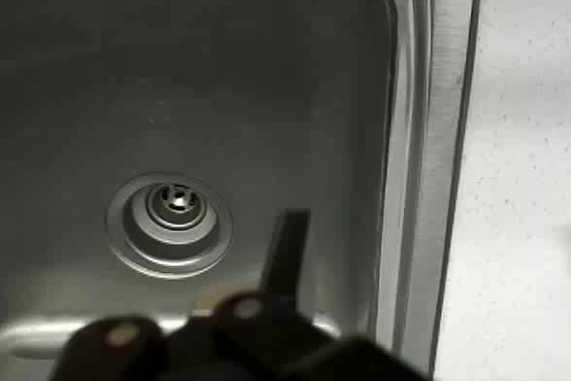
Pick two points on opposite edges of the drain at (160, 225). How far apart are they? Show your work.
Physical span ≈ 11.2 cm
Opposite edges: (107, 225), (230, 225)
Span in pixels = 230 − 107 = 123 px
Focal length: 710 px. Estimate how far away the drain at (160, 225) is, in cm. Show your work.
Depth = focal length × physical span ÷ span in pixels = 710 × 11.2 ÷ 123 = 64.7 cm
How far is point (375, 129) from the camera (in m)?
0.508
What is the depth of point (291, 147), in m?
0.621
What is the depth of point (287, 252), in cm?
13.7
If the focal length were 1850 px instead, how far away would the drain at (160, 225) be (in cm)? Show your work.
Depth = focal length × physical span ÷ span in pixels = 1850 × 11.2 ÷ 123 = 168.5 cm
